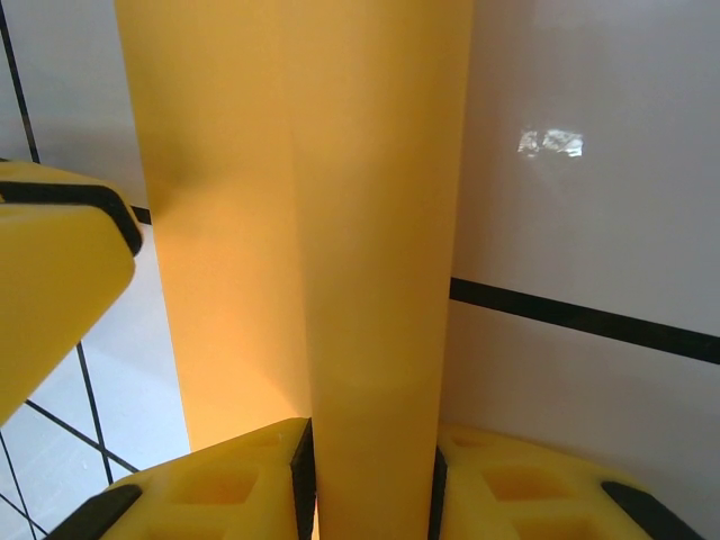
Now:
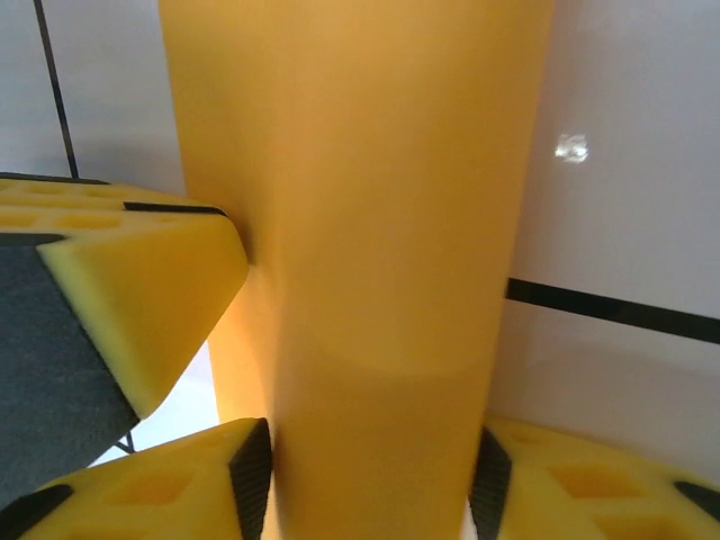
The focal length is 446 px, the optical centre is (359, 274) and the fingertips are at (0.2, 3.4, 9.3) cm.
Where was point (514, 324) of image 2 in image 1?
[474, 330]
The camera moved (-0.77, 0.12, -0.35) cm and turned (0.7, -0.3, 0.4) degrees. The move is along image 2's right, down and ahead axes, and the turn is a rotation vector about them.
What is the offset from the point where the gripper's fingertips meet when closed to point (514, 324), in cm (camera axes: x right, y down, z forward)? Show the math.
Same point in image 1: (474, 330)
Lens distortion: small
Without the rotation = (474, 330) rotated by (-0.7, 0.3, -0.4) degrees = (477, 335)
Disparity in x = 477 - 514 = -37 px
Pixels from centre = 477 - 359 = 118 px
Depth = (focal length * move right - pixels from centre * move ahead) / disparity = (446 * (-0.77) - 118 * (-0.35)) / (-37) = (-343.42 - (-41.3)) / (-37) = -302.12 / (-37) = 8.2 cm
Right of the camera = (x - centre x) * depth / focal length = (514 - 359) * 8.2 / 446 = 2.8 cm
Down from the camera = (y - centre y) * depth / focal length = (324 - 274) * 8.2 / 446 = 0.9 cm
Offset = (right, down, depth) - fingertips = (2.8, 0.9, 8.2) - (0.2, 3.4, 9.3) = (2.6, -2.5, -1.1) cm
Is that point where the fingertips would close? no
